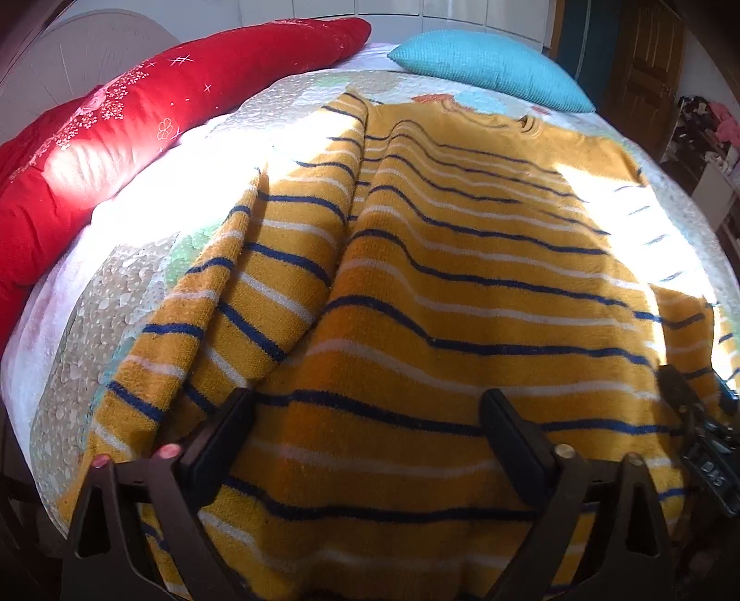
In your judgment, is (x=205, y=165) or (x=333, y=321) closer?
(x=333, y=321)

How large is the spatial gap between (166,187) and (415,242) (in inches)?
10.91

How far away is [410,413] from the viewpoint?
10.9 cm

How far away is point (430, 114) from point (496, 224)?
0.688 feet

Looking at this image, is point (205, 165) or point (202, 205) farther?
point (205, 165)

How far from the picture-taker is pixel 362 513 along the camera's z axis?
85 millimetres

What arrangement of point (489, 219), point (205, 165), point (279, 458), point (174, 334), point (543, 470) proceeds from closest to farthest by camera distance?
point (543, 470), point (279, 458), point (174, 334), point (489, 219), point (205, 165)

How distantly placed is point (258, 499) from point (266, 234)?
0.141m

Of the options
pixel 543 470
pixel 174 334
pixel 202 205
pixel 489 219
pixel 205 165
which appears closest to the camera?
pixel 543 470

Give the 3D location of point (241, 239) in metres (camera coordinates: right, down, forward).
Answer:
(-0.071, -0.039, 0.145)

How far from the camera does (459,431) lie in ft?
0.353

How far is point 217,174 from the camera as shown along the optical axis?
0.764 ft

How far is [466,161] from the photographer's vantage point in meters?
0.221

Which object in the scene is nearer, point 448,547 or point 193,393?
point 448,547

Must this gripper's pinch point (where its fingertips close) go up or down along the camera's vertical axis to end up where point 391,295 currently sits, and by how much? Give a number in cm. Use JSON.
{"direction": "up", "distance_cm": 4.1}

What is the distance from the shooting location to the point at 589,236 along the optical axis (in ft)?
0.537

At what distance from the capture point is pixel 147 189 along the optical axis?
0.795 ft

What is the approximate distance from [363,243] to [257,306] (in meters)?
0.061

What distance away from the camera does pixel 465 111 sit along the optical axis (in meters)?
0.302

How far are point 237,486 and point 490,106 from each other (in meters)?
0.537

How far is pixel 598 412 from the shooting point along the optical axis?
88 mm

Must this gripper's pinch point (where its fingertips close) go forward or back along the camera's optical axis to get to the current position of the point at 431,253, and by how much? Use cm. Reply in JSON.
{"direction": "forward", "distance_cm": 2.8}

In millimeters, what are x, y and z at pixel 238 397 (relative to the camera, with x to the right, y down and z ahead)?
(-50, 34, 98)

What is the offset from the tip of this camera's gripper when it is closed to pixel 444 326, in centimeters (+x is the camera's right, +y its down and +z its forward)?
(3.7, -2.7, 0.4)

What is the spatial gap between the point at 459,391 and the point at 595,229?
0.189 metres

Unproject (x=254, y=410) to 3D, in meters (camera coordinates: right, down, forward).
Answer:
(-0.047, 0.042, 0.107)

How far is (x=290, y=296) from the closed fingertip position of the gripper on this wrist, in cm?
5.6
